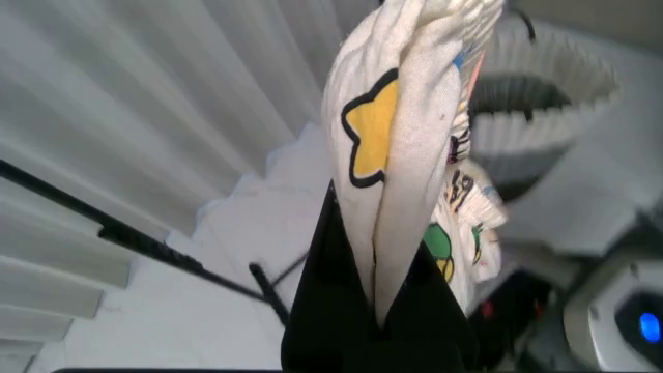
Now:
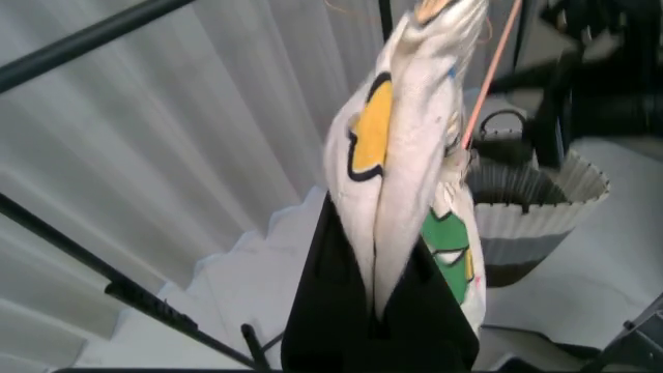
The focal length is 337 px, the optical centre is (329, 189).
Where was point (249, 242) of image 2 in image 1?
[248, 185]
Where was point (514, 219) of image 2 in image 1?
[517, 131]
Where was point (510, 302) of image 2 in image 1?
[517, 215]
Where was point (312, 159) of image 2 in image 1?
[302, 92]
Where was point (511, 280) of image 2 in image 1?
[516, 193]
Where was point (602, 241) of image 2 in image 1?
[608, 149]
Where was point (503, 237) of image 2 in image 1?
[507, 150]
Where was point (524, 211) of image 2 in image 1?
[528, 120]
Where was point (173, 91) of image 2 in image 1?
[140, 26]
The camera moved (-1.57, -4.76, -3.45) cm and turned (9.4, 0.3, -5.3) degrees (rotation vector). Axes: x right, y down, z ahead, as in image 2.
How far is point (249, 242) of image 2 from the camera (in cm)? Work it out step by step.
Match in image 1: (248, 185)
Lens distortion: small
Without the rotation = (248, 185) rotated by (-9.4, -0.3, 5.3) degrees = (243, 233)
Shift in y = 233 - 242 = -9 px, too small to triangulate
Depth ≈ 156.6 cm
